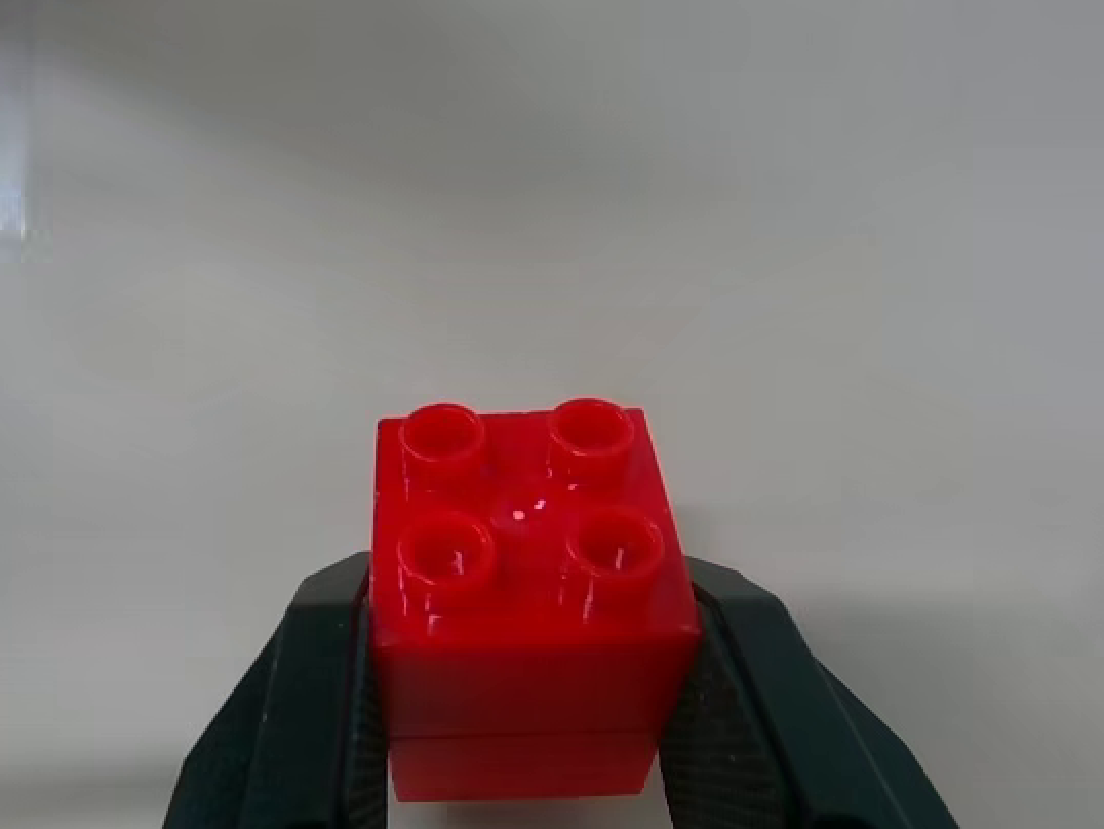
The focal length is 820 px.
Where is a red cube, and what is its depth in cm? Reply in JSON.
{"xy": [528, 598], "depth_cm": 7.4}
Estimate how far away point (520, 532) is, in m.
0.079
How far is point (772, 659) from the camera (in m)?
0.068
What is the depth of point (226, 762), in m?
0.063
